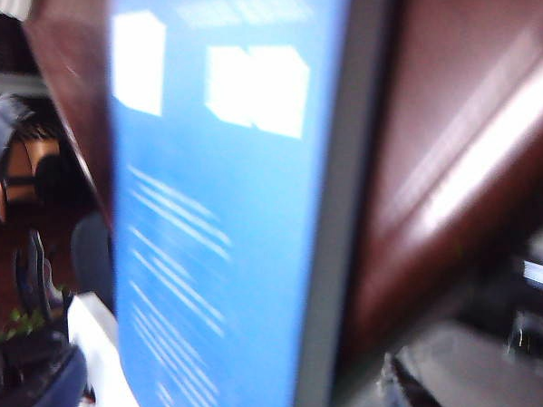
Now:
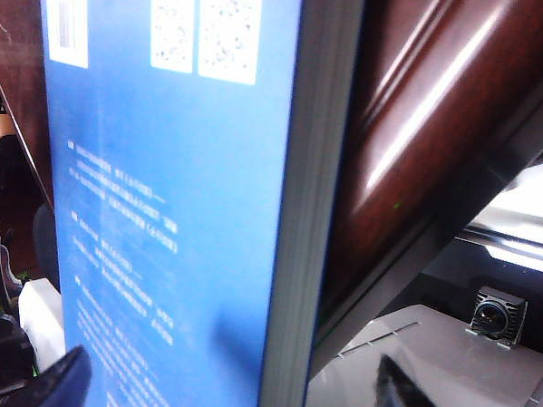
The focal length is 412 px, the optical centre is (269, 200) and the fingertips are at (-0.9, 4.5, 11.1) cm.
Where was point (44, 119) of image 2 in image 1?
[105, 147]
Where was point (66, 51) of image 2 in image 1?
[139, 100]
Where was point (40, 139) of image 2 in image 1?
[99, 163]
